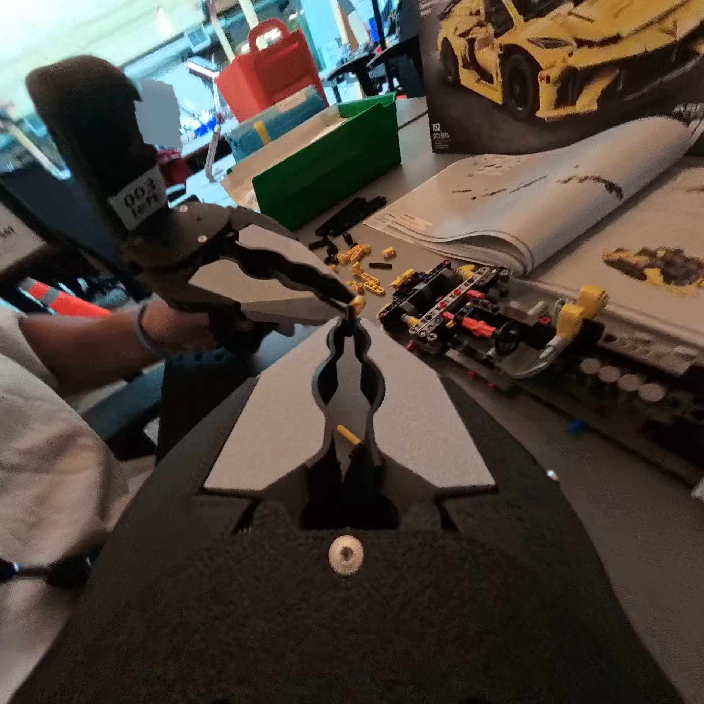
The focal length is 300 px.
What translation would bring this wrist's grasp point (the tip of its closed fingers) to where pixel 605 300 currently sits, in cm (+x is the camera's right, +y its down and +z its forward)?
(13.2, -1.1, 0.1)

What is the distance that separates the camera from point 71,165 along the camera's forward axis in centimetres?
15.7

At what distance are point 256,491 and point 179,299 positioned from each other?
149mm

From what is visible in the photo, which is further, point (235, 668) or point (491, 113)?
point (491, 113)

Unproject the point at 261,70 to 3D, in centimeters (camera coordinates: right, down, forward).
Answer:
(-32.4, -101.2, 106.3)

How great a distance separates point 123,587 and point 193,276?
0.553ft

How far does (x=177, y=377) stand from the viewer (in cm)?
31.1

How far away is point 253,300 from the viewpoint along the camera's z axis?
170 mm

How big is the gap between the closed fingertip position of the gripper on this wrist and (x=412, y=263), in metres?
0.209

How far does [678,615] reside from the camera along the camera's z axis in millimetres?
112

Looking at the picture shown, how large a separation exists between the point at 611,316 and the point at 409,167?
450 millimetres

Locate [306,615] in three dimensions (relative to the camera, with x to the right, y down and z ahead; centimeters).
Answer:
(-0.7, 3.8, 4.3)

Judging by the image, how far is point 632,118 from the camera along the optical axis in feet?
0.971

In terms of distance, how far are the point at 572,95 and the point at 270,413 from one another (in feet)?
1.522

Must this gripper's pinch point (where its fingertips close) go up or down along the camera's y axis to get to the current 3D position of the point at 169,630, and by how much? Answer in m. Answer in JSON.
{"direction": "down", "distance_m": 0.055}

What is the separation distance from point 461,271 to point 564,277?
0.255 ft

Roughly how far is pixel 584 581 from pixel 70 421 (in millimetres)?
315

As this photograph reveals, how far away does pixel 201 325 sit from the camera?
23.5 cm

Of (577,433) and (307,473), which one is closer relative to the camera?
(307,473)

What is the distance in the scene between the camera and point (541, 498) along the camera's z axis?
0.203ft

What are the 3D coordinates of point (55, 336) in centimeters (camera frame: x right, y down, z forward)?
(-29.3, -1.6, 29.2)

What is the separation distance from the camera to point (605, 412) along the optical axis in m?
0.161

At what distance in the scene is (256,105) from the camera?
1140 millimetres

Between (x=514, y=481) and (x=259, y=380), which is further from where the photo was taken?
(x=259, y=380)

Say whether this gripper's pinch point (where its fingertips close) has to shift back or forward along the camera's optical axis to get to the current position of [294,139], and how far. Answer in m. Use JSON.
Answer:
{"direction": "forward", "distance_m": 0.456}

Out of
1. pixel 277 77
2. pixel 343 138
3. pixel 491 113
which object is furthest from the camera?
pixel 277 77

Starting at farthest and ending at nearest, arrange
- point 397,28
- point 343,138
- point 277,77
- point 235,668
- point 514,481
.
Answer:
point 397,28, point 277,77, point 343,138, point 514,481, point 235,668
